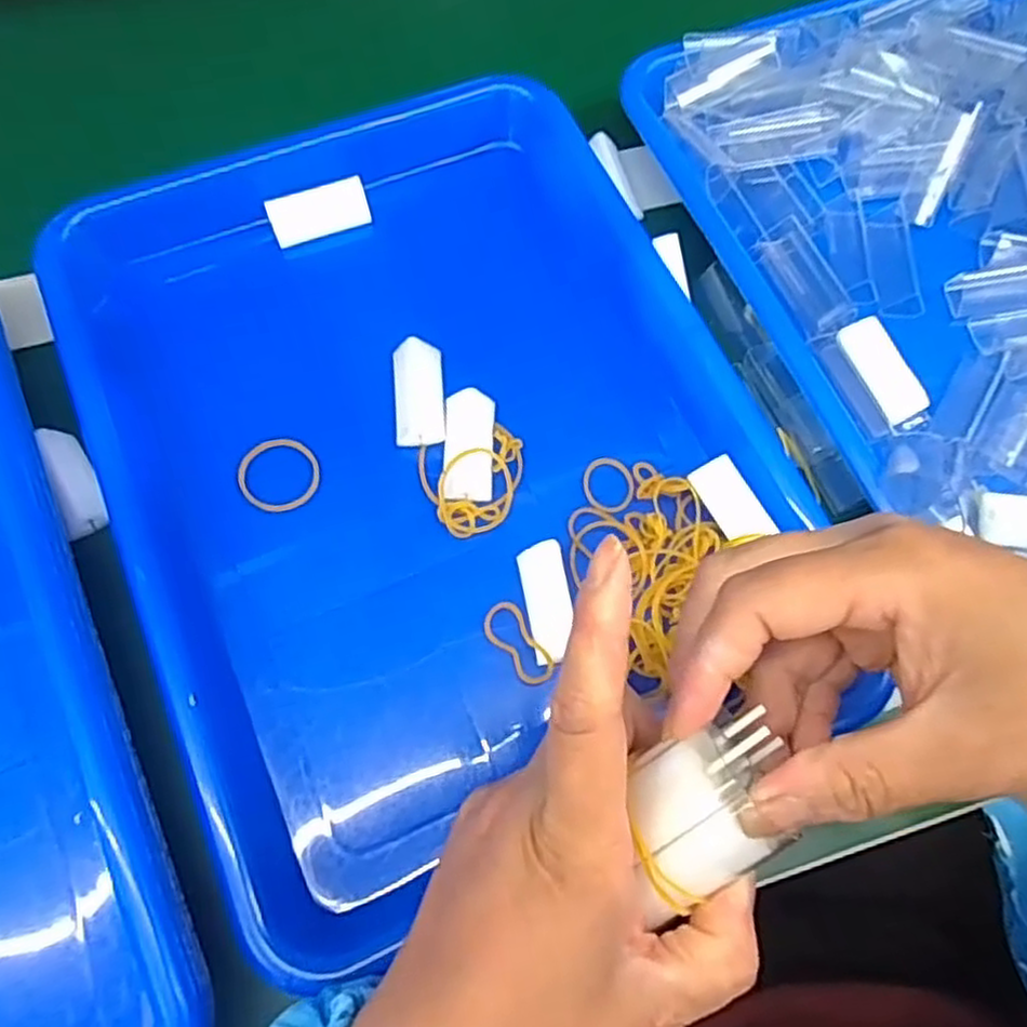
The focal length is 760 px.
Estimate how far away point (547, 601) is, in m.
0.290
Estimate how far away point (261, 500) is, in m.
0.318
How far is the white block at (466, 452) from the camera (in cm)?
32.1
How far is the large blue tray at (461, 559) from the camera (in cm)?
32.7
